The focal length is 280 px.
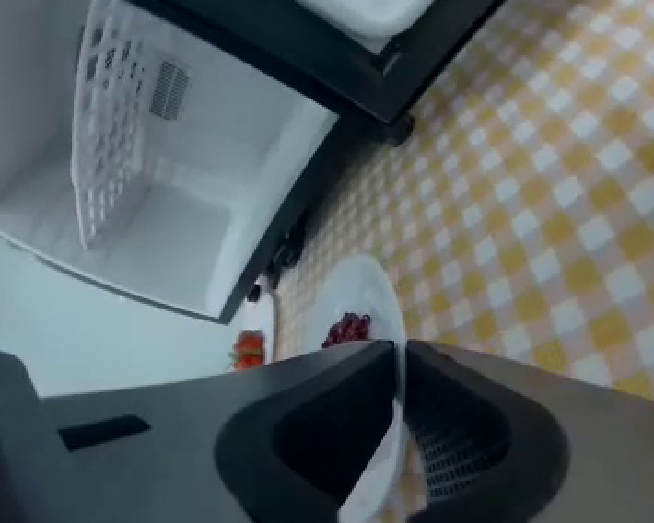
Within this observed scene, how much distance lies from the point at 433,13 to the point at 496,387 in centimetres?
15.5

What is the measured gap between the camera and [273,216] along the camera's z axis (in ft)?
0.903

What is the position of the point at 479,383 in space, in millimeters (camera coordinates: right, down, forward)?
(42, 38, 72)

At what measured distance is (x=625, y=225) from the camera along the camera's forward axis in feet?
0.184

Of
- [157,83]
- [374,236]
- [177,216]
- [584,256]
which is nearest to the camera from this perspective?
[584,256]

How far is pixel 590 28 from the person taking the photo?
6.3 centimetres

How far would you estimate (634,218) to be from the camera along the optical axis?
53 millimetres

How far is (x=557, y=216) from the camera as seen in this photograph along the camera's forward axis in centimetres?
7.9

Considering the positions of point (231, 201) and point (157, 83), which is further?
point (231, 201)

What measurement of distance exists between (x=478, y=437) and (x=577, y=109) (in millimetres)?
128

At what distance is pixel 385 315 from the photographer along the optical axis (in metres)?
0.163

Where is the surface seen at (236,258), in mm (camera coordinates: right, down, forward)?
(-116, -2, 368)

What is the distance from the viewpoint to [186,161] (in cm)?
45.8

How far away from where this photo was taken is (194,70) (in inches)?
13.27

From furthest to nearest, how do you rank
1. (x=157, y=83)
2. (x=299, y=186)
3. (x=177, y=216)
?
(x=177, y=216)
(x=157, y=83)
(x=299, y=186)

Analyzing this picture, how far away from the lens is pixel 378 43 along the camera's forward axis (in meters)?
0.108

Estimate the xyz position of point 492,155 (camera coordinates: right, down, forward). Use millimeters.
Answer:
(80, -51, 113)

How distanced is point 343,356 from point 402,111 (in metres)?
0.131

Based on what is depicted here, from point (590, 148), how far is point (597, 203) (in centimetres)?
2.4

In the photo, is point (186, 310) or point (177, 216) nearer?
point (186, 310)

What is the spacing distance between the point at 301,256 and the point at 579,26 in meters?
0.320

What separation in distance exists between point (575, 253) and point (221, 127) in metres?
0.466

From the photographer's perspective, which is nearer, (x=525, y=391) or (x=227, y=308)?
(x=525, y=391)
